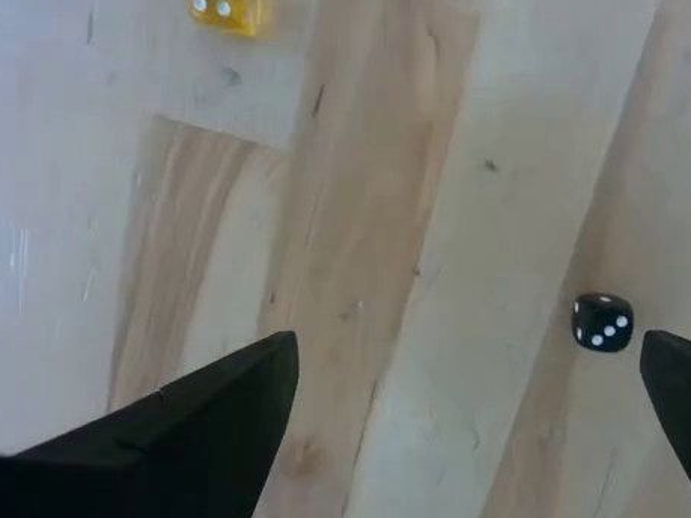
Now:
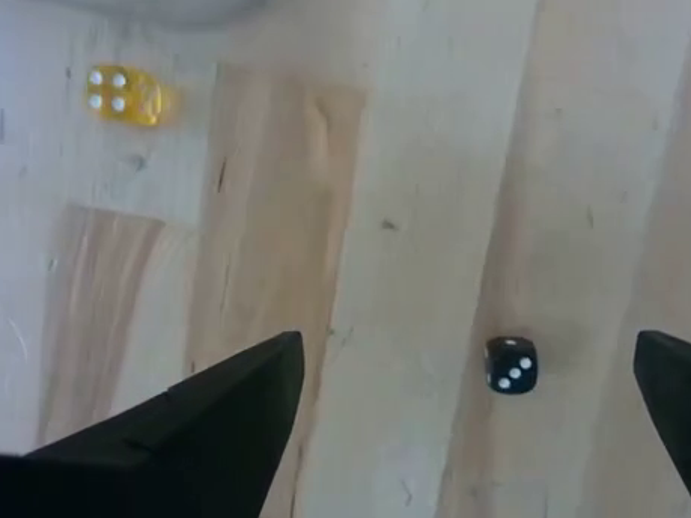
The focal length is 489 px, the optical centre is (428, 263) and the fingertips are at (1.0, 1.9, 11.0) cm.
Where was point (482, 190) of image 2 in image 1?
[594, 135]
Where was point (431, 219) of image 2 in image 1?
[535, 163]
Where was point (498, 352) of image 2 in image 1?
[593, 308]
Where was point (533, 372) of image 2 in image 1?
[628, 332]
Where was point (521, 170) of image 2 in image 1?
[639, 115]
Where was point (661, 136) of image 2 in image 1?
out of view
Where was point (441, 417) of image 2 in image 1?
[519, 370]
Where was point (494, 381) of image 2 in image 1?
[586, 337]
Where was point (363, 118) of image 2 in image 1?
[476, 48]
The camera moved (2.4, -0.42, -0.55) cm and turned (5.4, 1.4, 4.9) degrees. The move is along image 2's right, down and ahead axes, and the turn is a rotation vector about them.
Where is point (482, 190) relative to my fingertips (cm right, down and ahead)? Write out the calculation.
Match in image 1: (594, 135)
Lens distortion: small
With the camera's turn undone = (594, 135) rotated by (-5.4, -1.4, -4.9) degrees = (568, 171)
Parallax in x = 568 - 482 = 86 px
Pixels from centre = 568 - 428 = 140 px
Depth = (focal length · move right - pixels from centre · move ahead) / parallax = (489 · 2.4 - 140 · (-0.55)) / 86 = (1173.6 - (-77)) / 86 = 1250.6 / 86 = 14.5 cm
Right of the camera = (x - centre x) · depth / focal length = (482 - 428) · 14.5 / 489 = 1.6 cm
Down from the camera = (y - centre y) · depth / focal length = (190 - 263) · 14.5 / 489 = -2.2 cm
From the fingertips = (right, down, depth) - fingertips = (1.6, -2.2, 14.5) - (1.0, 1.9, 11.0) = (0.6, -4.1, 3.5) cm
Between the fingers? no
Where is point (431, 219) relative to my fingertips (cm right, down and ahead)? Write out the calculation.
Match in image 1: (535, 163)
Lens distortion: small
With the camera's turn undone = (535, 163) rotated by (-5.4, -1.4, -4.9) degrees = (514, 203)
Parallax in x = 514 - 431 = 83 px
Pixels from centre = 514 - 428 = 86 px
Depth = (focal length · move right - pixels from centre · move ahead) / parallax = (489 · 2.4 - 86 · (-0.55)) / 83 = (1173.6 - (-47.3)) / 83 = 1220.9 / 83 = 14.7 cm
Right of the camera = (x - centre x) · depth / focal length = (431 - 428) · 14.7 / 489 = 0.1 cm
Down from the camera = (y - centre y) · depth / focal length = (219 - 263) · 14.7 / 489 = -1.3 cm
From the fingertips = (right, down, depth) - fingertips = (0.1, -1.3, 14.7) - (1.0, 1.9, 11.0) = (-0.9, -3.2, 3.7) cm
Between the fingers? no
